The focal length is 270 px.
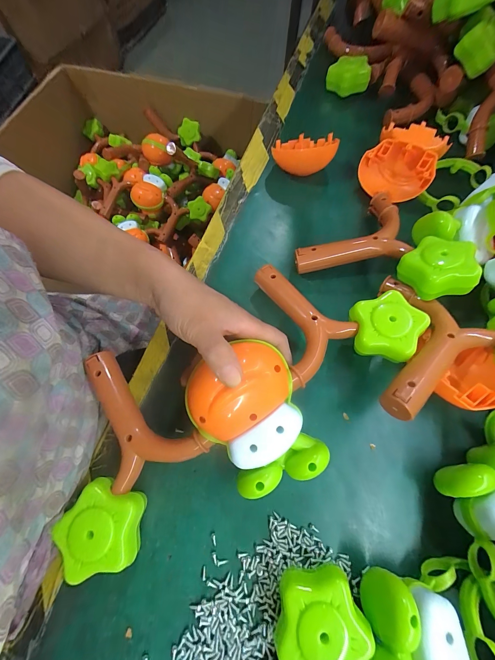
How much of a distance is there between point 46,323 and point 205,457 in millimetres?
181

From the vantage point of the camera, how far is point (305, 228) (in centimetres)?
36.5

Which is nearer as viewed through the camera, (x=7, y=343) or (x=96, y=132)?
(x=7, y=343)

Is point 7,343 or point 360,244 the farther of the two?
point 360,244

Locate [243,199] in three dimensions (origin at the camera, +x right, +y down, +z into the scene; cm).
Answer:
(-0.6, -18.5, 38.5)

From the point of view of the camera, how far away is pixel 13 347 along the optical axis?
155 mm

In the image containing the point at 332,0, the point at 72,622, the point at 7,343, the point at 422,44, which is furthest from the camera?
the point at 332,0

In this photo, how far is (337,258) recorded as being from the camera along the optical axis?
1.034ft

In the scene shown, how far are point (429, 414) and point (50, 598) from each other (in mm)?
386

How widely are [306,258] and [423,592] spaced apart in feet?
1.004

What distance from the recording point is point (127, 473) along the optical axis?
23.5 cm

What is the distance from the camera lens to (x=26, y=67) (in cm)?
104.4

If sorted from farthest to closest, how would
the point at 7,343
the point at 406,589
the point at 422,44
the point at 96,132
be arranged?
the point at 96,132
the point at 422,44
the point at 406,589
the point at 7,343

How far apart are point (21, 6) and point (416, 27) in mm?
1384

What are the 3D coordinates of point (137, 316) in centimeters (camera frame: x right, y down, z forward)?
(-16.0, -1.9, 39.5)

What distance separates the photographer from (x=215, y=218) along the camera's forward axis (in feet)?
1.230

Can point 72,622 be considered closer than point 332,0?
Yes

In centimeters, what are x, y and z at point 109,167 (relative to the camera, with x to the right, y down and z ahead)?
(-42.2, -49.6, 82.8)

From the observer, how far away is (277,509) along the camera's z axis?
0.824ft

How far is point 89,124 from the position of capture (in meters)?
0.862

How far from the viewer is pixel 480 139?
0.354m

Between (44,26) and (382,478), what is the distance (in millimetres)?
1659

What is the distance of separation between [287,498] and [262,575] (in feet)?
0.202
